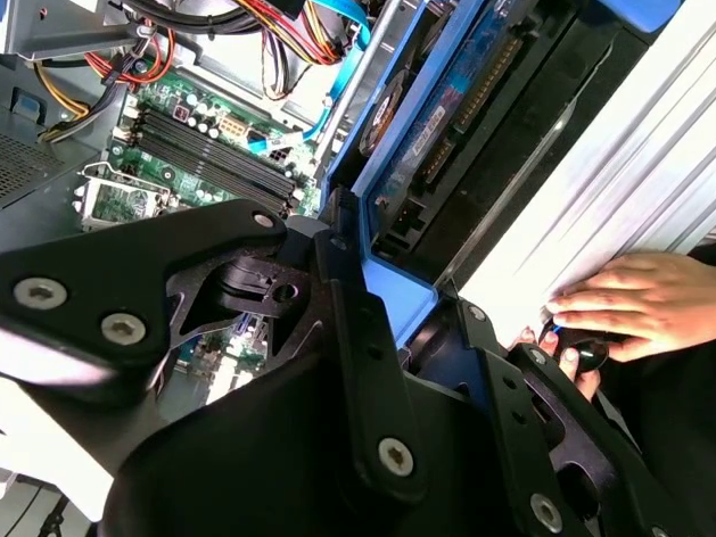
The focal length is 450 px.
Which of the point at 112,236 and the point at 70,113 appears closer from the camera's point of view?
the point at 112,236

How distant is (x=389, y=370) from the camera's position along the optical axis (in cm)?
8.1

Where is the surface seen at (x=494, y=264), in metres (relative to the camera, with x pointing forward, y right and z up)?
(0.445, 0.135, 0.004)

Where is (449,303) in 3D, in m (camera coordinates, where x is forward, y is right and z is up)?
(0.132, 0.027, -0.010)

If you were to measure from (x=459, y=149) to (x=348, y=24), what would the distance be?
0.25m

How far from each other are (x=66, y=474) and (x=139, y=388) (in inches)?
0.61

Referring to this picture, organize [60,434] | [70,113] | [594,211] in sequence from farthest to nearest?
[594,211] > [70,113] > [60,434]

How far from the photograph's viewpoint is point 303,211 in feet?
1.29

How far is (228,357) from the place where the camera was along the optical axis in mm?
478

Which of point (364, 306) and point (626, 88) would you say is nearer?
point (364, 306)

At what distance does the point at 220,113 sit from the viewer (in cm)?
35.1

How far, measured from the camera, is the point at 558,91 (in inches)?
4.75

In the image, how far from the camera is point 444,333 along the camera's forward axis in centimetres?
12.5

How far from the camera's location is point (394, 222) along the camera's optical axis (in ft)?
0.46

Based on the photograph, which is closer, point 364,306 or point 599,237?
point 364,306

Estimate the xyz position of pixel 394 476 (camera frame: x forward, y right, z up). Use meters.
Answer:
(0.063, 0.005, -0.029)

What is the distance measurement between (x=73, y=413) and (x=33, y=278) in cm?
2.1

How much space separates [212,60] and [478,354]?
0.33 meters

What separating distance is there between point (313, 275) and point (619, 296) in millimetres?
399

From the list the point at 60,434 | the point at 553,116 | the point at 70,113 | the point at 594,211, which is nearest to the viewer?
the point at 60,434

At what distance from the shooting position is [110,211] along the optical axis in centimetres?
39.5

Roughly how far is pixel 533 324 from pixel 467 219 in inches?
14.91

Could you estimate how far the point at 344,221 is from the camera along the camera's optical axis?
13.6cm
